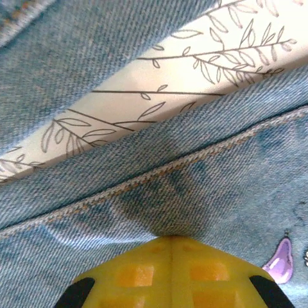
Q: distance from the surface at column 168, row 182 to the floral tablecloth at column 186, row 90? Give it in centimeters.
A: 3.0
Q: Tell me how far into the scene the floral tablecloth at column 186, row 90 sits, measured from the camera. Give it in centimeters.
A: 7.3
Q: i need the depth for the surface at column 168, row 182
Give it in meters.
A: 0.083
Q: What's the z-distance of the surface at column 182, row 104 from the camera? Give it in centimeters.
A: 7.5
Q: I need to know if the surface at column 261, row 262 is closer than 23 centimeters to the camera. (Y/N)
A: Y
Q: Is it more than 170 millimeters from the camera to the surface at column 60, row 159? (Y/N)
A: N
